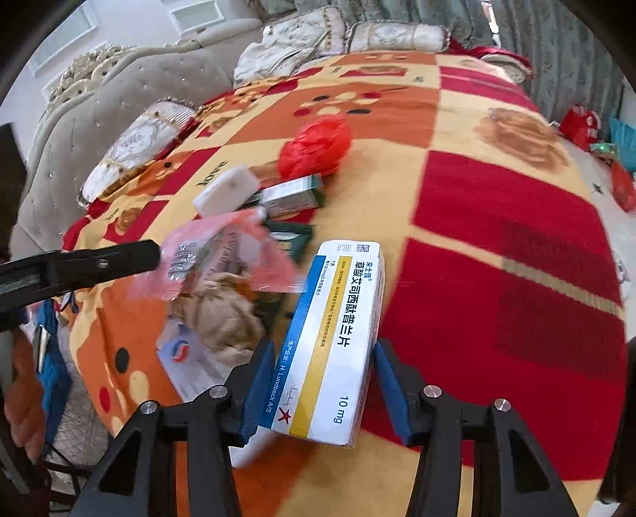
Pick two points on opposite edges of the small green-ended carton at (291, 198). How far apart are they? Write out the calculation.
Real span ≈ 2.8 cm
Endpoints: (287, 181), (295, 212)
Span in pixels = √((295 − 287)² + (212 − 181)²) = 32 px
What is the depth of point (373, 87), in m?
0.36
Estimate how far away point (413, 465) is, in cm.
10.0
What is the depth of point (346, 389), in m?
0.10
